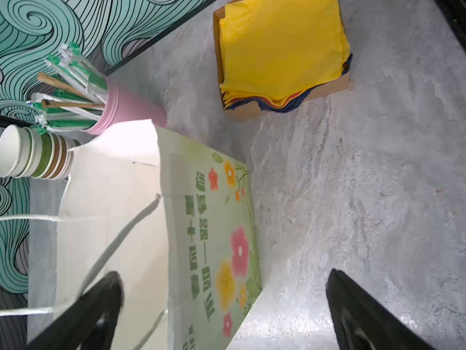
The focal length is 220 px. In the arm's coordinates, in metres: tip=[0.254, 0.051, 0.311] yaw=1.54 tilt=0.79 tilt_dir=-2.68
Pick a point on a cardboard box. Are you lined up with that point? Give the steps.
Cardboard box: pixel (248, 110)
Where the gripper would land if it went straight down: (301, 227)
Offset right in the picture ≈ -0.073 m
Offset up in the picture ≈ 0.194 m
Picture right, in the arm's axes = (cos(yaw), sin(yaw)) = (cos(1.54), sin(1.54)) = (0.031, 1.000)
Picture up, in the arm's axes = (-sin(yaw), cos(yaw)) = (-1.000, 0.031)
Move = offset right × picture right + offset up × picture up = -0.073 × (0.031, 1.000) + 0.194 × (-1.000, 0.031) = (-0.196, -0.067) m
New position = tip + move = (0.254, 0.051) + (-0.196, -0.067) = (0.058, -0.016) m
Length of the move = √((-0.196)² + (-0.067)²) = 0.207 m
Lined up (within 0.02 m)? 0.207 ≥ 0.02, so no
